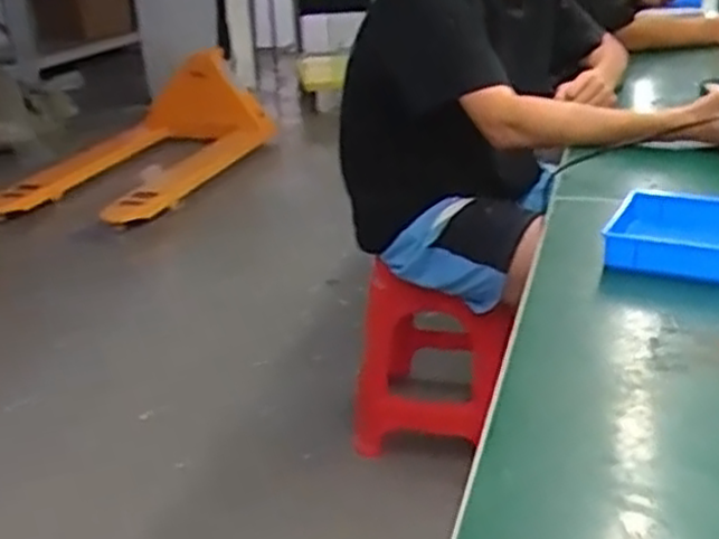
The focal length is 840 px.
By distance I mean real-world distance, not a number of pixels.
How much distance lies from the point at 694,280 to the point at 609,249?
82 mm

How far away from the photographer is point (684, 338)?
0.687 m

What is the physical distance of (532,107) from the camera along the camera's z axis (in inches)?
48.66

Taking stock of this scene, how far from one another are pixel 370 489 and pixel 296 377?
30.2 cm

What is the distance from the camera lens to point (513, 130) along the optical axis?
125.4cm

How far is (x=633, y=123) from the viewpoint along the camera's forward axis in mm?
1171

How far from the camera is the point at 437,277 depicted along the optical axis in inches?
58.04

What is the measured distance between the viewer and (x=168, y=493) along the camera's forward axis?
177.7 cm

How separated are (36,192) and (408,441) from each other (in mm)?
1671

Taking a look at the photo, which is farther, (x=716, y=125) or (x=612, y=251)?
(x=716, y=125)

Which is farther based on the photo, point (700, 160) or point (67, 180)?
point (67, 180)

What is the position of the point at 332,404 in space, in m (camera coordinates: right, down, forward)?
(-0.054, 0.274, 1.721)

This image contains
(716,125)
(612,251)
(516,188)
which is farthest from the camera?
(516,188)

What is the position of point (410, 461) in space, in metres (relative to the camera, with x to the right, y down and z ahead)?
(0.099, 0.370, 1.627)

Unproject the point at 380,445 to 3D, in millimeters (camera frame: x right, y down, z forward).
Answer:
(42, 345, 1652)

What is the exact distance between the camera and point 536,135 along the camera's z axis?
49.19 inches

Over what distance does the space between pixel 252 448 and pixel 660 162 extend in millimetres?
1043

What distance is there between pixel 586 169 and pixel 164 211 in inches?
71.70

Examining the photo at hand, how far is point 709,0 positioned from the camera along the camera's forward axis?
2.483 m

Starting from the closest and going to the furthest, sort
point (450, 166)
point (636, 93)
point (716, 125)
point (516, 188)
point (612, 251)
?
point (612, 251), point (716, 125), point (450, 166), point (516, 188), point (636, 93)

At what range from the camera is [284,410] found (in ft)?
5.834

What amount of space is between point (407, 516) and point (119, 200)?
156.4cm

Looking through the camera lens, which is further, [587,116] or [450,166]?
[450,166]
